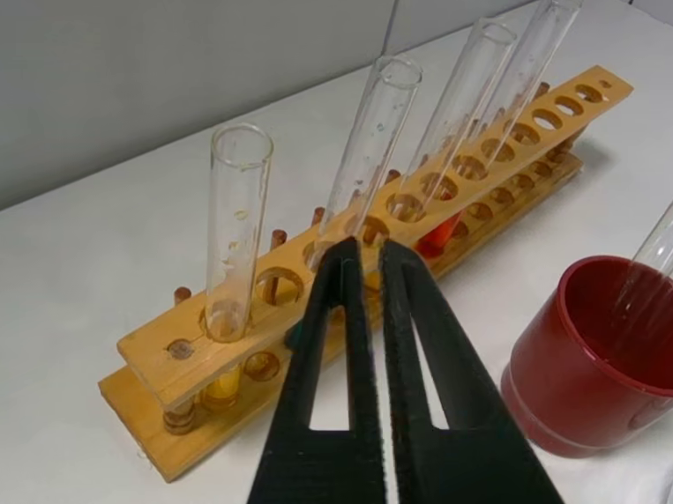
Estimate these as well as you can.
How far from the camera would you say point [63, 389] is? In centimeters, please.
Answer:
Point [63, 389] sits about 29.7 cm away.
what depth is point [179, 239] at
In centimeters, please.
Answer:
It's 37.8 cm away.
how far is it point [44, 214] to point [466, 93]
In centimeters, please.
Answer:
Straight line: 28.2 cm.
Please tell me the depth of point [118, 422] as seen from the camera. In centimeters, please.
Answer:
Somewhere near 29.1 cm.
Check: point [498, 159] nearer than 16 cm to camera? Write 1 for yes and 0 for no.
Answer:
0
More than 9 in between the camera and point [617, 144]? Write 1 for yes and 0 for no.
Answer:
1
